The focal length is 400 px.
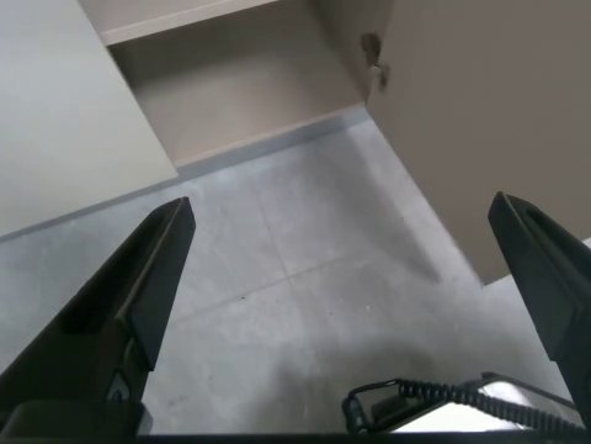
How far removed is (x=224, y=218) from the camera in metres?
0.789

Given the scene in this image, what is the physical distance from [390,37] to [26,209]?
59.8 cm

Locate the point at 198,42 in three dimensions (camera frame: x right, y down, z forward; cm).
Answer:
(-17.6, -32.7, 73.9)

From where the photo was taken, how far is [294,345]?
2.350 feet

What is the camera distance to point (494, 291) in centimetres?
76.4

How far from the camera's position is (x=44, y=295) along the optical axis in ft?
2.402

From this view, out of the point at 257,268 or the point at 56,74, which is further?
the point at 257,268

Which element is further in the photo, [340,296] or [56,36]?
[340,296]

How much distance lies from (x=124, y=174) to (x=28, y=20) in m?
0.295

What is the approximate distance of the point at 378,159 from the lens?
2.760 feet

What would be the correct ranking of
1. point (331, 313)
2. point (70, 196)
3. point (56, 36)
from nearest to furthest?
point (56, 36), point (70, 196), point (331, 313)

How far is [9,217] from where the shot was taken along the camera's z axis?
0.618 meters

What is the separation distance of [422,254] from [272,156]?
14.24 inches

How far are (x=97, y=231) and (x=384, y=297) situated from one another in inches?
21.95

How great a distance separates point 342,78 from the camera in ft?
2.424

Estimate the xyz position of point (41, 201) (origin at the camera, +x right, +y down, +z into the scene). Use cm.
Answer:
(-38.3, -3.1, 61.6)

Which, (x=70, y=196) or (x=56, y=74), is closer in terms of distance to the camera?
(x=56, y=74)

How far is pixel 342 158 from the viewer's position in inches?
33.01

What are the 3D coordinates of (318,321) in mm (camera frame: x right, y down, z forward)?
(41, 182, 733)

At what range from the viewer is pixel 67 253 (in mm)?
756

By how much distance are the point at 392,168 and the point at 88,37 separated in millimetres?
600

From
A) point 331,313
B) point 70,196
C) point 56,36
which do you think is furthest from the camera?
point 331,313

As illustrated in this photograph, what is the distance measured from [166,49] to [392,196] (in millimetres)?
508
